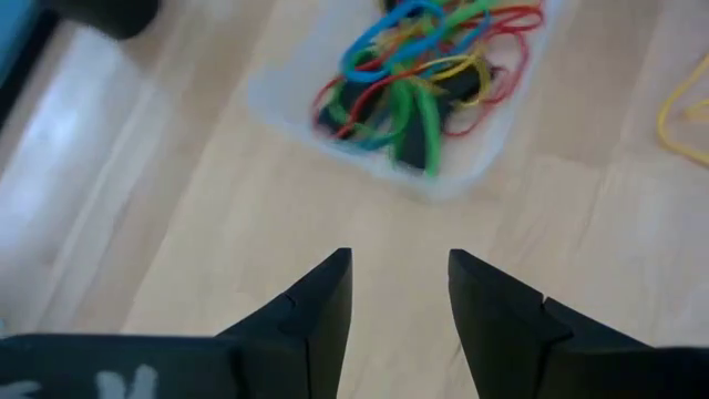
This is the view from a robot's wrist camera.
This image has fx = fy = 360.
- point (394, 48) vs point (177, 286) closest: point (394, 48)
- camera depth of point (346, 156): 10.3 inches
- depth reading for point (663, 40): 8.9 inches
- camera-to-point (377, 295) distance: 9.3 inches
